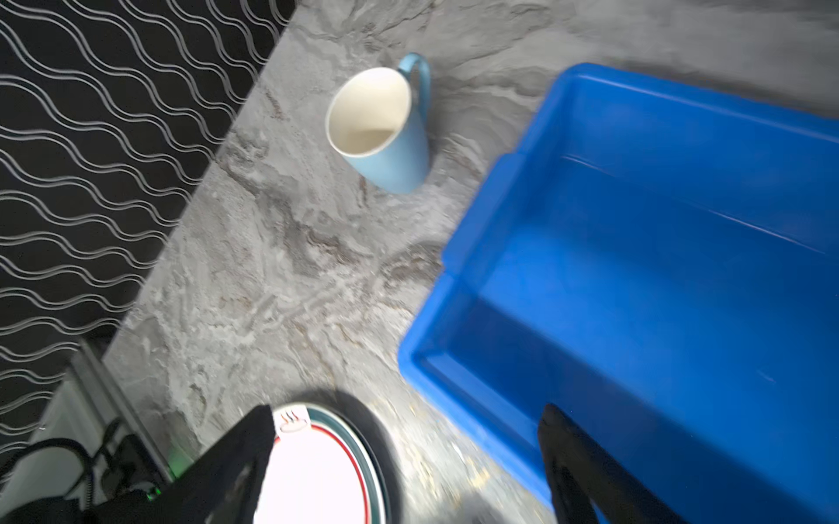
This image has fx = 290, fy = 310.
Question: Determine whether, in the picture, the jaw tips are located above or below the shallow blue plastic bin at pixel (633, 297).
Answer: Below.

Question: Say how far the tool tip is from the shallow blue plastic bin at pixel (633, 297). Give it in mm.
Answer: About 243 millimetres.

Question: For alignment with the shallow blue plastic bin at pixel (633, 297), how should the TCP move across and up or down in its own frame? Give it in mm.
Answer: Right by 193 millimetres and down by 52 millimetres.

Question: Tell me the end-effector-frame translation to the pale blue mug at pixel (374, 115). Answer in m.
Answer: Left by 0.028 metres, up by 0.071 metres and forward by 0.271 metres.

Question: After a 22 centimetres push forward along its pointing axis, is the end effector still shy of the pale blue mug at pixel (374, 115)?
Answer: Yes.

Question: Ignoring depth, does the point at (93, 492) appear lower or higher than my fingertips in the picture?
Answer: Lower.

